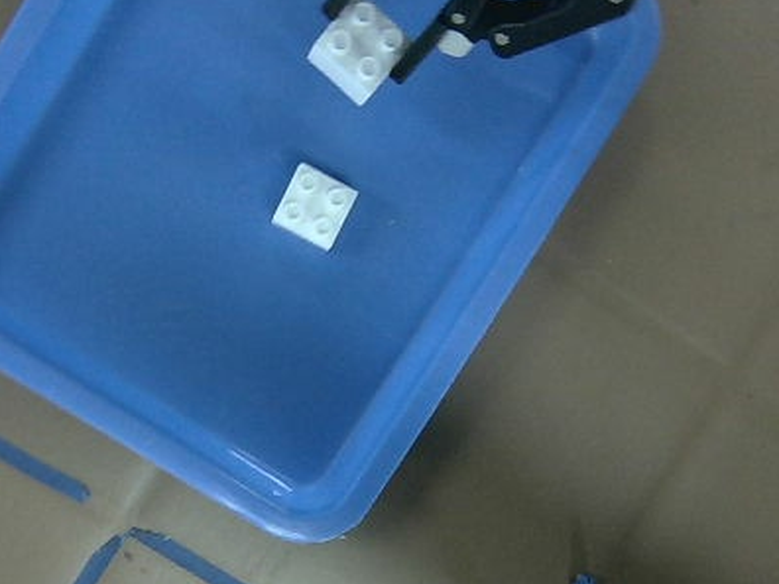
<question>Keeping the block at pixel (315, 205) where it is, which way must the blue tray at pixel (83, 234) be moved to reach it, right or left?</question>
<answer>right</answer>
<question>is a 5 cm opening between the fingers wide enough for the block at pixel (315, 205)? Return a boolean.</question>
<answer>true</answer>
